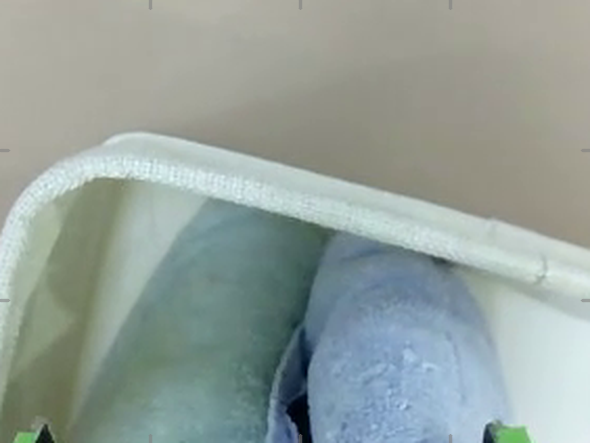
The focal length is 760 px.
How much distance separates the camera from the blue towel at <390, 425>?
Around 14.5 centimetres
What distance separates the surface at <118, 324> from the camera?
Around 31.9 centimetres
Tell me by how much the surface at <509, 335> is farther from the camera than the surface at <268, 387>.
Around 8.1 centimetres
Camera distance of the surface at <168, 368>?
Around 25.0 centimetres
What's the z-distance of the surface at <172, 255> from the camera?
Around 30.7 centimetres
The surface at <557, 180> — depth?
Around 33.4 centimetres
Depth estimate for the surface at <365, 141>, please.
Around 32.5 centimetres
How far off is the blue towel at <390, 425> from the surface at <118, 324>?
Around 19.8 centimetres
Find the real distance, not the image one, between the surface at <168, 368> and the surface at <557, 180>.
Around 19.5 centimetres
